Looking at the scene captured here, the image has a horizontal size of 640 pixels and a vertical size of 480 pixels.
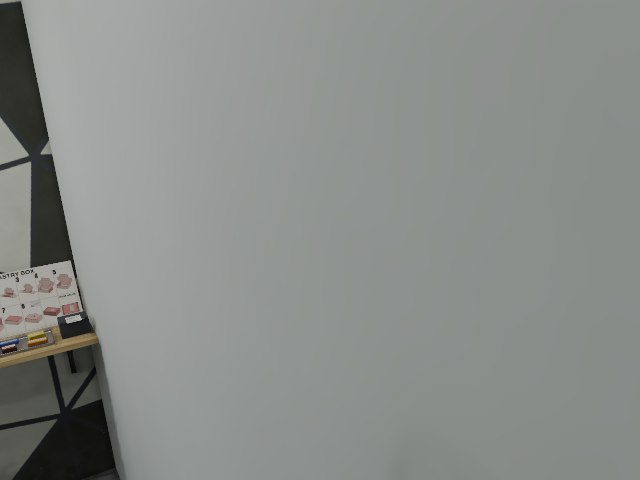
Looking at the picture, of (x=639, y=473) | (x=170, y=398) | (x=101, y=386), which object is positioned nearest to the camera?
(x=639, y=473)

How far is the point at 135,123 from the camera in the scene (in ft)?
3.54

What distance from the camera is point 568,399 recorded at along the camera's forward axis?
0.30 meters

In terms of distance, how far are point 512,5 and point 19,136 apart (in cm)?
294.4

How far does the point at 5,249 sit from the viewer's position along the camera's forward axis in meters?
2.83

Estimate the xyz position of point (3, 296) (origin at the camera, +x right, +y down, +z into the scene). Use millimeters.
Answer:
(-1449, 259, 2742)

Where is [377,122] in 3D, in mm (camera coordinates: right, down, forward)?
(39, -79, 403)

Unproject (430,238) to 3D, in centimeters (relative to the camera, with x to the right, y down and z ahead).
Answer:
(6.9, -0.1, 37.7)

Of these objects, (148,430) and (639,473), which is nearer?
(639,473)

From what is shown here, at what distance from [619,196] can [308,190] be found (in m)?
0.29

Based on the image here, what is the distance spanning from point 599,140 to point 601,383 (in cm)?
11.4

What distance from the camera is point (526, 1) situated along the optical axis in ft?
0.91

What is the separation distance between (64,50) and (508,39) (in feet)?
5.68

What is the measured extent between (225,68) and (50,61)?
1.79 meters

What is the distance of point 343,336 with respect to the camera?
511 millimetres

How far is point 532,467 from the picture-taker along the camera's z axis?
335 mm

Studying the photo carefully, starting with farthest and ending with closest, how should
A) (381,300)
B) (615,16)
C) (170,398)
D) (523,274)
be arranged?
1. (170,398)
2. (381,300)
3. (523,274)
4. (615,16)

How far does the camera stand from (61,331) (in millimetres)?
2575

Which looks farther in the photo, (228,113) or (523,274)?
(228,113)

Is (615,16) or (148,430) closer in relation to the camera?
(615,16)

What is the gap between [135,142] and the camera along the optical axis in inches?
43.78

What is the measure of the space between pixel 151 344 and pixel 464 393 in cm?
114.3

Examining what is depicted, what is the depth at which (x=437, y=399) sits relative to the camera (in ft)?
1.33
